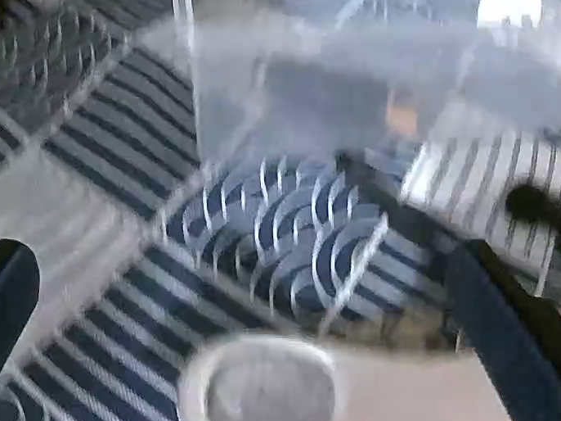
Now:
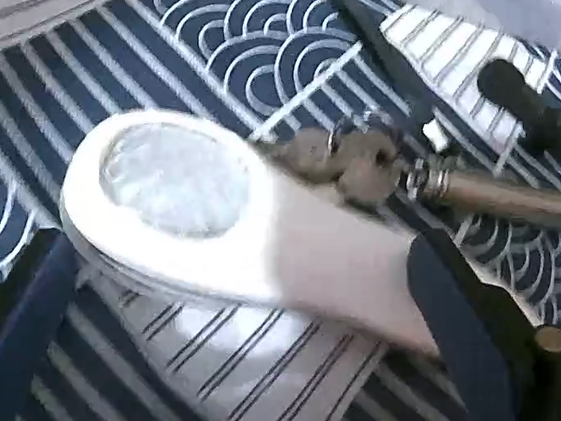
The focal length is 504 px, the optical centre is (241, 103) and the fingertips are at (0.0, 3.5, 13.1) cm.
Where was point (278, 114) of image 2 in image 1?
[327, 319]
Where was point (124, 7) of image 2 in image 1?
[158, 253]
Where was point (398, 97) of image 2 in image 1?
[434, 255]
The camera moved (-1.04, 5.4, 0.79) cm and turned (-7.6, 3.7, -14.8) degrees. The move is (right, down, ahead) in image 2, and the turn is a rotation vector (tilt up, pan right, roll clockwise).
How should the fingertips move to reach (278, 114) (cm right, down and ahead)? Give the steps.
In image 1: (327, 319)
Lens distortion: too large to triangulate
Depth by eye ≈ 16.6 cm
Right of the camera = (x − centre x) × depth ÷ focal length = (278 − 241) × 16.6 ÷ 504 = 1.2 cm
Down from the camera = (y − centre y) × depth ÷ focal length = (114 − 103) × 16.6 ÷ 504 = 0.4 cm
From the fingertips = (right, down, depth) − fingertips = (1.2, 0.4, 16.6) − (0.0, 3.5, 13.1) = (1.2, -3.1, 3.5) cm
Would the fingertips close on that exact spot? no
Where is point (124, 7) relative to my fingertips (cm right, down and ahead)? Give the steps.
In image 1: (158, 253)
Lens distortion: small
Corrected for the turn = (158, 253) rotated by (7.6, -3.7, 14.8) degrees = (100, 155)
Disparity in y = 155 − 7 = 148 px
Pixels from centre = 155 − 103 = 52 px
Depth = (focal length × move down − pixels from centre × move ahead) ÷ disparity = (504 × 5.4 − 52 × 0.79) ÷ 148 = (2721.6 − 41.08) ÷ 148 = 2680.52 ÷ 148 = 18.1 cm
Right of the camera ≈ -4.3 cm
Down from the camera ≈ -3.6 cm
From the fingertips = (right, down, depth) − fingertips = (-4.3, -3.6, 18.1) − (0.0, 3.5, 13.1) = (-4.3, -7.1, 5.0) cm
Would the fingertips close on that exact spot? no
